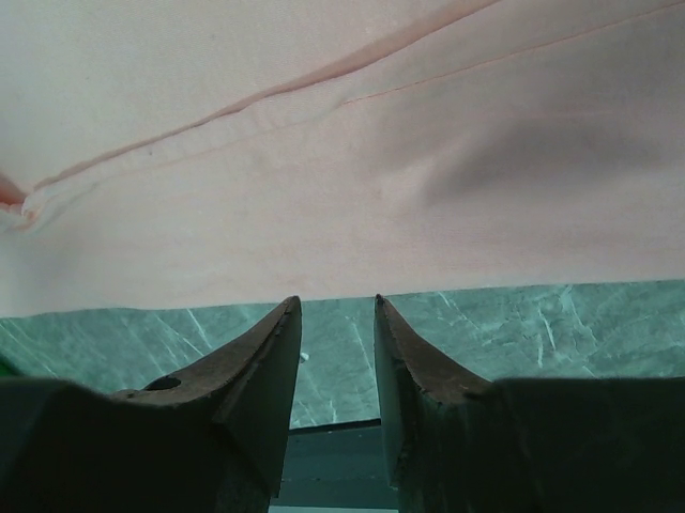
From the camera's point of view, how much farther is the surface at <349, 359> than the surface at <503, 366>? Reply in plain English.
It's 4.3cm farther away.
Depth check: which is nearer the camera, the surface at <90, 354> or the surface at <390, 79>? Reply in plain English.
That would be the surface at <390, 79>.
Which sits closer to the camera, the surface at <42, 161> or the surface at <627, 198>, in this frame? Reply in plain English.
The surface at <627, 198>, by the look of it.
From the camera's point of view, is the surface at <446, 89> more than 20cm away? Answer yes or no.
No.
